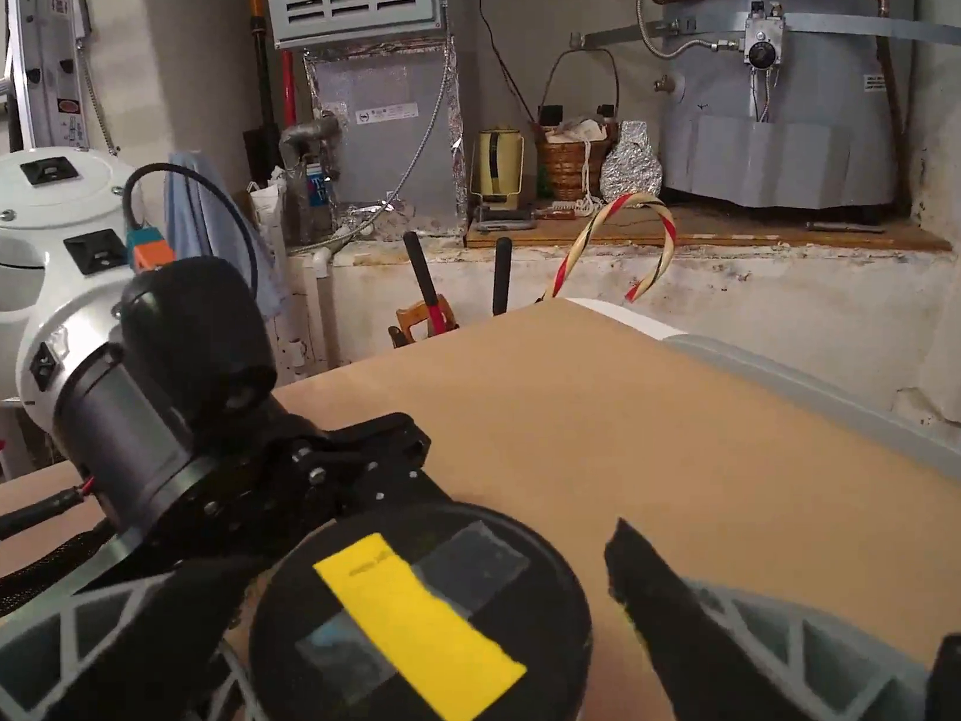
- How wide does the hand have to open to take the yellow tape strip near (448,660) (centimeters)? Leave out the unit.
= 1.7
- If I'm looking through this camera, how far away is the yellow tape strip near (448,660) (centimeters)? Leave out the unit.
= 11.2
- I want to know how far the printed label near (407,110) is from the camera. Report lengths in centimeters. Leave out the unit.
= 129.2
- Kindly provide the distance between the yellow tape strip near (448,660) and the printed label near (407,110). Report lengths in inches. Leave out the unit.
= 55.5
